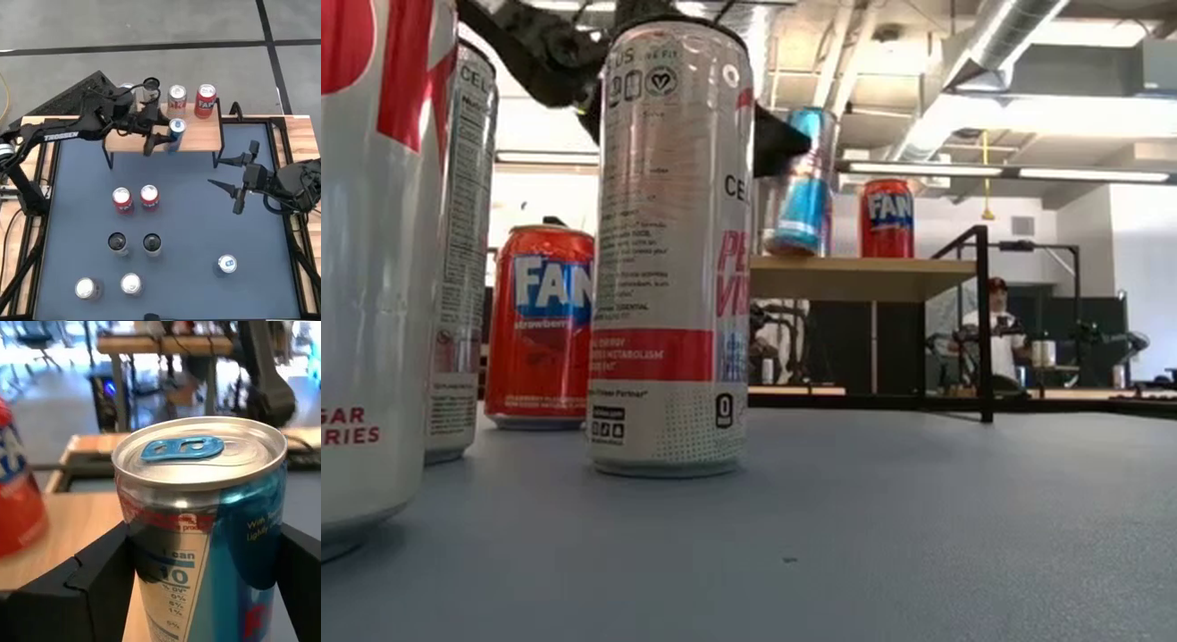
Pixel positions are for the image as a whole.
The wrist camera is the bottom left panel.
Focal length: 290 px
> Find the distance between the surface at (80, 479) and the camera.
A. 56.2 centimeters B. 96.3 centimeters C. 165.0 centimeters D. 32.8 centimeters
A
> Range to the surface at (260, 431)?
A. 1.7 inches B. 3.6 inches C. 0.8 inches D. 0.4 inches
B
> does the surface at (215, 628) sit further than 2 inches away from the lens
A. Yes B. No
A
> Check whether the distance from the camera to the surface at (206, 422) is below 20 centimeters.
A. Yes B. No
A
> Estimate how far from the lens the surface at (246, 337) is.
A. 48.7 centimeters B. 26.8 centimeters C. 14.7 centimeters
A
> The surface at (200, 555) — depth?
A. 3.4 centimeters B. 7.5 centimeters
B
